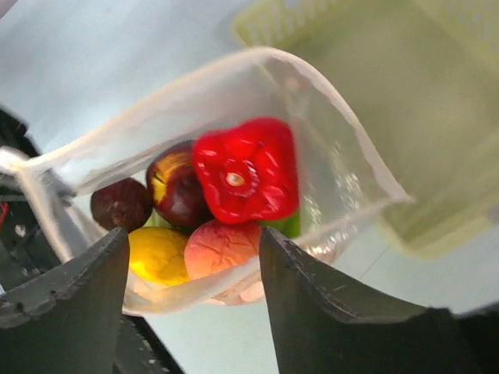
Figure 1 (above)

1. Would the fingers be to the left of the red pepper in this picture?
yep
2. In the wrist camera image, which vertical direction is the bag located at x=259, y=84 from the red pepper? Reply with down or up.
up
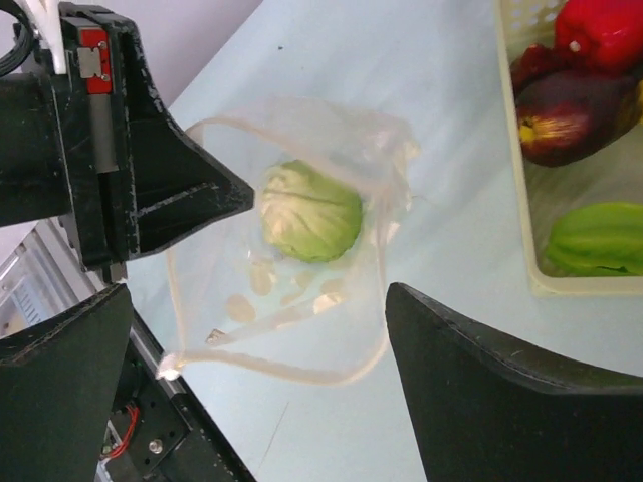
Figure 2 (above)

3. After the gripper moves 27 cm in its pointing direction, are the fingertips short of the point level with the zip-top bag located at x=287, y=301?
nope
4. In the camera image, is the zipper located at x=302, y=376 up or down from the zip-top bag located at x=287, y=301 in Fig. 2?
down
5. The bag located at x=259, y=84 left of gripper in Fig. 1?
nope
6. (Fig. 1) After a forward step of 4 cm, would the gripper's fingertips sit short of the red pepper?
yep
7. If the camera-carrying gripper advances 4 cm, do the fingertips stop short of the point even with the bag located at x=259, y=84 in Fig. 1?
yep
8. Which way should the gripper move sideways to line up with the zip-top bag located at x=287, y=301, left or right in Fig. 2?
right
